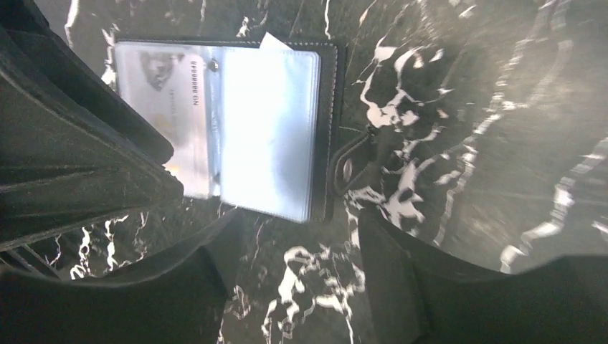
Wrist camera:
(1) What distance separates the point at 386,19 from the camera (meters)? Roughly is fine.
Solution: approx. 0.14 meters
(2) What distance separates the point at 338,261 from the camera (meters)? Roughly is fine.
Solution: approx. 0.20 meters
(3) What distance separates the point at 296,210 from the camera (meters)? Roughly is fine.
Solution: approx. 0.18 meters
